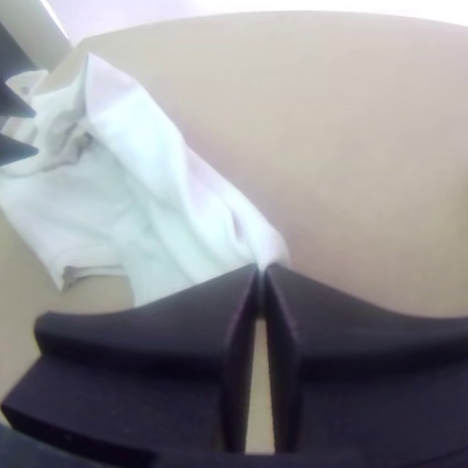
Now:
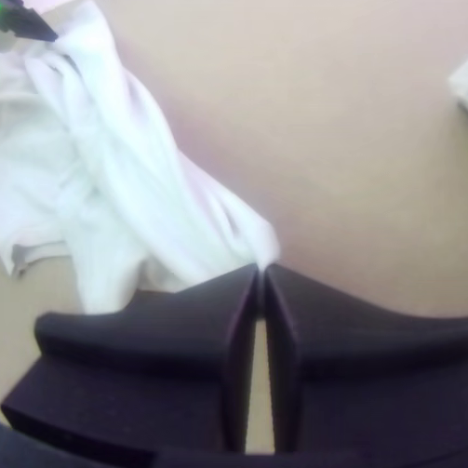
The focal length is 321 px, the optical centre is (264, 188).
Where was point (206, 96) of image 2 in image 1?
[262, 142]
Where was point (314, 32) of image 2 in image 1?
[359, 91]
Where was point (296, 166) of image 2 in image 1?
[343, 211]
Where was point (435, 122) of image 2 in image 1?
[461, 178]
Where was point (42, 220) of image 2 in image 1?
[98, 239]
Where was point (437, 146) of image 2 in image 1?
[462, 199]
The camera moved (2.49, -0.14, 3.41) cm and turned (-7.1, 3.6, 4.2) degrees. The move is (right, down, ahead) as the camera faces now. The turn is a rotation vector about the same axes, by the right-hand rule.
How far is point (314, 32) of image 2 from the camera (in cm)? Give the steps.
In image 1: (359, 91)
Lens distortion: too large to triangulate
Depth by eye ≈ 26.4 cm
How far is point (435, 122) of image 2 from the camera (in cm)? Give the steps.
In image 1: (461, 178)
Lens distortion: too large to triangulate
Depth by eye ≈ 20.1 cm
